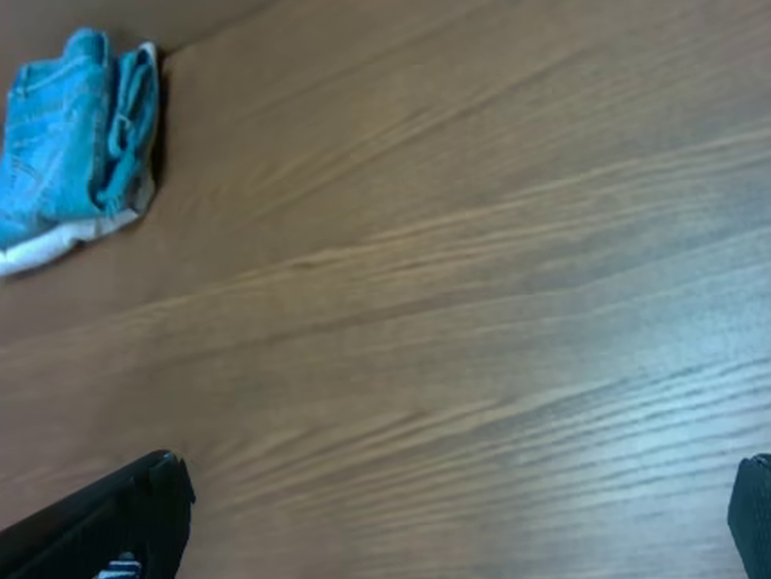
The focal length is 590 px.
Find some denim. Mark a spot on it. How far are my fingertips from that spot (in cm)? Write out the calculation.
Where the fingertips would meet: pixel (459, 484), depth ≈ 9.5 cm
Denim: pixel (83, 94), depth ≈ 69.6 cm
Forward = object depth - fingertip depth = 69.6 - 9.5 = 60.1 cm
Right of the fingertips ≈ -45.4 cm
Down from the fingertips ≈ -24.7 cm
Total distance = sqrt(forward^2 + right^2 + down^2) = sqrt(60.1^2 + (-45.4)^2 + (-24.7)^2) = 79.3 cm
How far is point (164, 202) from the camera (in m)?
0.70
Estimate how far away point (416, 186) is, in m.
0.53
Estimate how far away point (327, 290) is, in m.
0.54
